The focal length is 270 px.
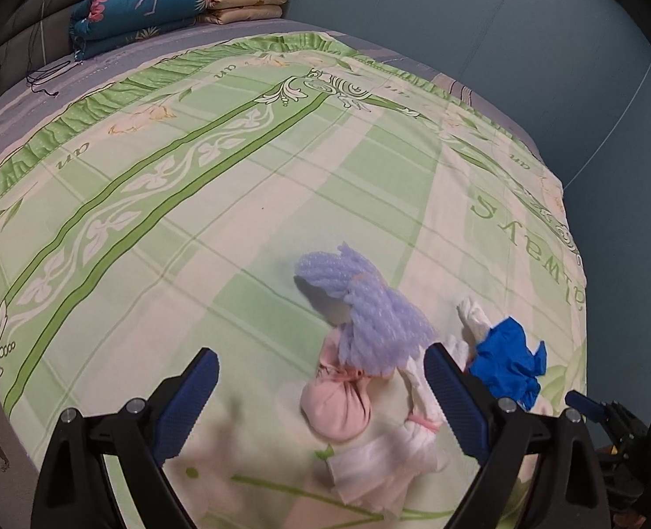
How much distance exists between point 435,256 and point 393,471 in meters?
0.223

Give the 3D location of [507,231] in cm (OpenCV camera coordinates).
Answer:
(28.6, -5.4, 35.3)

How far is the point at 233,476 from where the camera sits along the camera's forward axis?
128 millimetres

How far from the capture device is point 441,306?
250 millimetres

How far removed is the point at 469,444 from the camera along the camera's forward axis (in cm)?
6.5

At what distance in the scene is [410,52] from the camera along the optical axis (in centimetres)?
112.6

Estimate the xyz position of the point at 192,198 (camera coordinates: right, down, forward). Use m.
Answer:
(-0.135, -0.068, 0.246)

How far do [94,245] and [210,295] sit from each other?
0.136m

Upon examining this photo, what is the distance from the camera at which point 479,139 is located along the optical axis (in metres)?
0.538

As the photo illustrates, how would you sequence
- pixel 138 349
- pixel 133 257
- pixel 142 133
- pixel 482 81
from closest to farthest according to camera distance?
pixel 138 349
pixel 133 257
pixel 142 133
pixel 482 81

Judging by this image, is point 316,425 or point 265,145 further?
point 265,145

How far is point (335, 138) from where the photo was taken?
365mm

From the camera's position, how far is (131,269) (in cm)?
18.7

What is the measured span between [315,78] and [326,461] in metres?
0.639

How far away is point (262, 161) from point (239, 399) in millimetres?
259

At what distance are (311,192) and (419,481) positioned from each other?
297 mm

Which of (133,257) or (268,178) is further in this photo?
(268,178)

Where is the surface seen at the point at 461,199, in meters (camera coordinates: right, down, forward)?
(0.203, -0.099, 0.360)

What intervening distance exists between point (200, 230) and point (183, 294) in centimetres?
6.6

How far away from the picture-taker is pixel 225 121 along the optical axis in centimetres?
33.8

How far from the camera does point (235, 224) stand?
242 millimetres

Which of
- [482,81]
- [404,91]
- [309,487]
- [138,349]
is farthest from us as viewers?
[482,81]

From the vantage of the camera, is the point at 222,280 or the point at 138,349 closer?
the point at 138,349
